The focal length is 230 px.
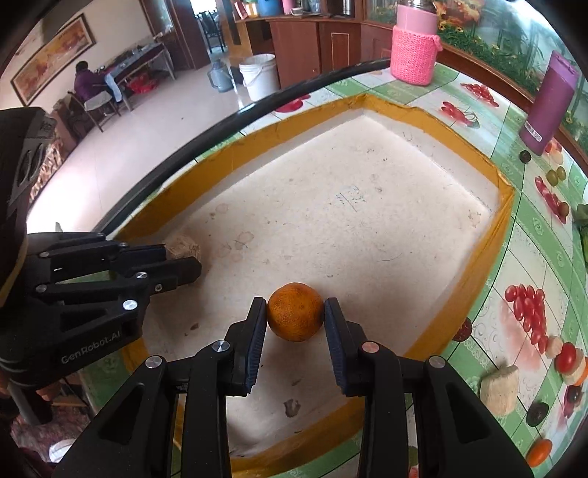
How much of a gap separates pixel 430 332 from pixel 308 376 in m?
0.077

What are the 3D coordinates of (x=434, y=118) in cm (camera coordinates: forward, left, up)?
(15.2, -13.0, 11.6)

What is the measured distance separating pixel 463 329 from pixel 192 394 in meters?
0.149

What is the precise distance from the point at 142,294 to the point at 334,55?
4.835 ft

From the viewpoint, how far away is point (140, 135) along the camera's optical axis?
5.599 feet

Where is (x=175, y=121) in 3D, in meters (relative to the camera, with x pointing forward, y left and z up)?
(1.676, 1.094, 1.153)

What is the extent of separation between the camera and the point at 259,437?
103mm

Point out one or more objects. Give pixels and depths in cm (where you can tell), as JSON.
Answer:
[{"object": "pink jar", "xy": [415, 55]}, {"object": "purple bottle", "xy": [549, 107]}, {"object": "orange", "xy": [294, 312], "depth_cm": 11.2}]

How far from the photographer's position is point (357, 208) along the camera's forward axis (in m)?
0.169

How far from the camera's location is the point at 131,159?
5.062 feet

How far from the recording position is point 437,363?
0.061m

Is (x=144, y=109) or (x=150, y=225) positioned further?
(x=144, y=109)

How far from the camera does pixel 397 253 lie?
150mm

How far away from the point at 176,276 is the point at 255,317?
2.46 inches

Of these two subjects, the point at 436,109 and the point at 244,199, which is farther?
the point at 436,109

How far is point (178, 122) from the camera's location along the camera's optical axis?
5.436ft

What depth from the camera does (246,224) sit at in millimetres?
173

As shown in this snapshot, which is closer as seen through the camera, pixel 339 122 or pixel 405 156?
pixel 405 156
